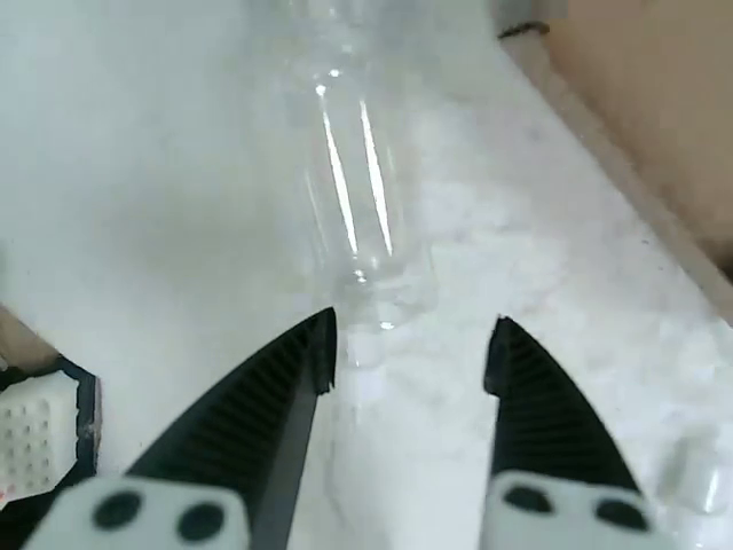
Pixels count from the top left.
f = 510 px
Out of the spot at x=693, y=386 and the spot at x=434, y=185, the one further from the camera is the spot at x=693, y=386.
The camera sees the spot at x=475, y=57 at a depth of 17.5 cm.
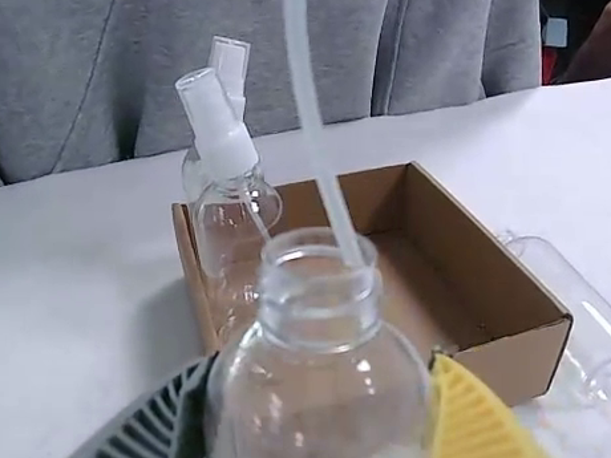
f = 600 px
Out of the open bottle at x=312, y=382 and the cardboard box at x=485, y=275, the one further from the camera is the cardboard box.
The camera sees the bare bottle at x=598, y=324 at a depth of 31.9 cm.
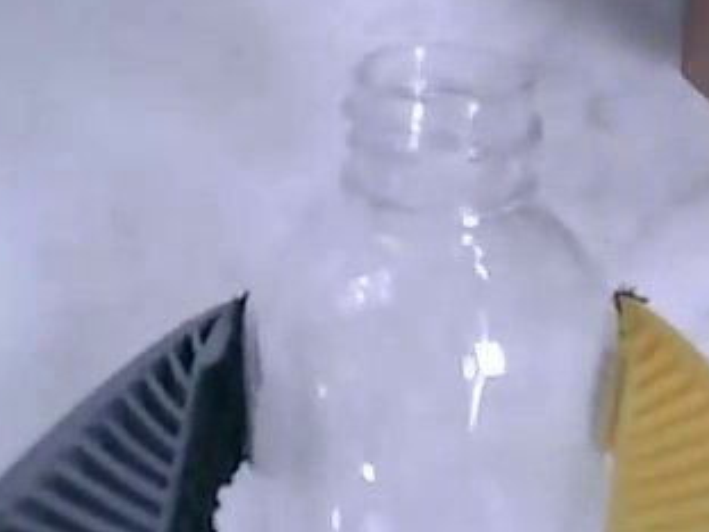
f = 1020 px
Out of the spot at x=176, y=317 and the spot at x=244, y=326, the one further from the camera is the spot at x=176, y=317.
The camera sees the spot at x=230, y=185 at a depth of 18.2 cm.
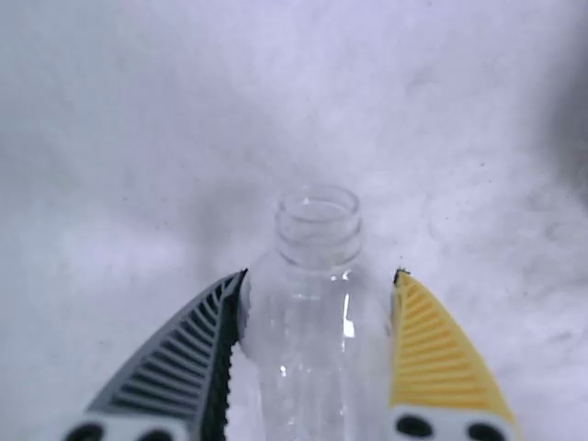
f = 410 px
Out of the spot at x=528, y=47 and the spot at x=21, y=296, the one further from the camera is the spot at x=21, y=296.
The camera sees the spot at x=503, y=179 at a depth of 12.6 cm.
